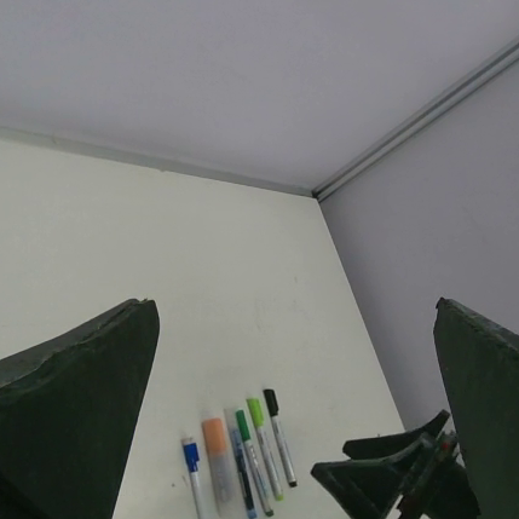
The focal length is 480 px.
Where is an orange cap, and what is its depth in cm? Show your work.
Pixel: (213, 428)
Edges: (211, 418), (218, 454)
Size in pixels = sqrt((218 - 211)**2 + (454 - 418)**2) = 37 px
True size ~ 4.6 cm
Depth = focal length * true size / size in pixels = 480 * 4.6 / 37 = 59.7 cm
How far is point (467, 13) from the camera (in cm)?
73.2
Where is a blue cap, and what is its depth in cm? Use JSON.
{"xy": [189, 447], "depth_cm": 58.5}
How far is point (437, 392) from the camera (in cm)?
90.9
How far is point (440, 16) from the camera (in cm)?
71.8
